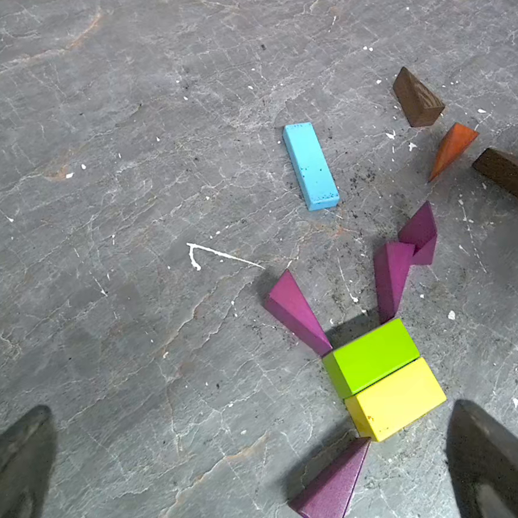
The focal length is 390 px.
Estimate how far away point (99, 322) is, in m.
0.300
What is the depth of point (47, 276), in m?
0.312
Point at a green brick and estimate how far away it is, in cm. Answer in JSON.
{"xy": [377, 353], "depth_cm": 28.2}
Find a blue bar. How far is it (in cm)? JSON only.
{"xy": [318, 187], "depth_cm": 36.2}
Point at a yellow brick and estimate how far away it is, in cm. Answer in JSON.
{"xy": [404, 395], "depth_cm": 27.0}
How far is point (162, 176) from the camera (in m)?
0.366
